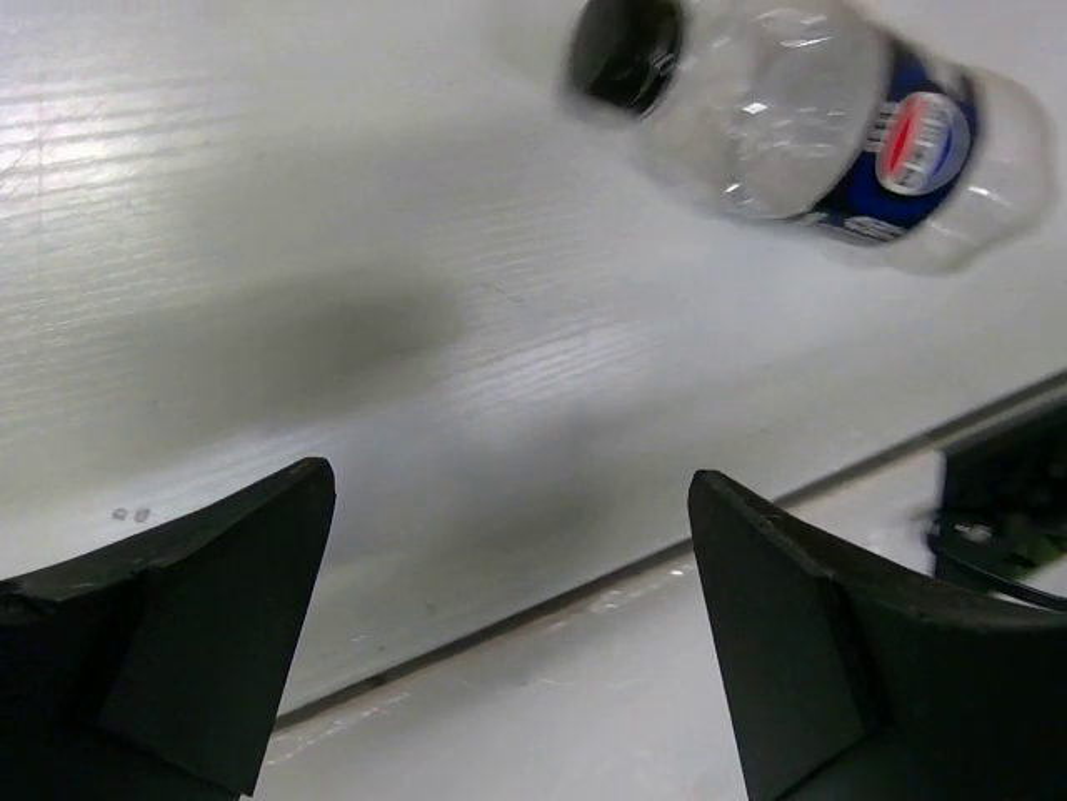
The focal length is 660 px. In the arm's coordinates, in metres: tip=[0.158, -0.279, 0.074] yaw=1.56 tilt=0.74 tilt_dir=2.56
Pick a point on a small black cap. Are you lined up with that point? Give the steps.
Small black cap: pixel (627, 40)
Going straight down, the gripper lands at: (427, 412)
Offset right in the image ~ 0.045 m
Offset up in the image ~ 0.100 m
Image right, in the arm's axes = (cos(yaw), sin(yaw)) = (cos(1.56), sin(1.56)) = (0.011, 1.000)
Image up, in the arm's axes = (-sin(yaw), cos(yaw)) = (-1.000, 0.011)
Move = offset right * image right + offset up * image up = 0.045 * (0.011, 1.000) + 0.100 * (-1.000, 0.011) = (-0.100, 0.046) m
Goal = tip + move = (0.158, -0.279) + (-0.100, 0.046) = (0.058, -0.233) m
Distance to move = sqrt((-0.100)**2 + 0.046**2) = 0.110 m
Lined up (within 0.02 m)? 0.110 >= 0.02, so no
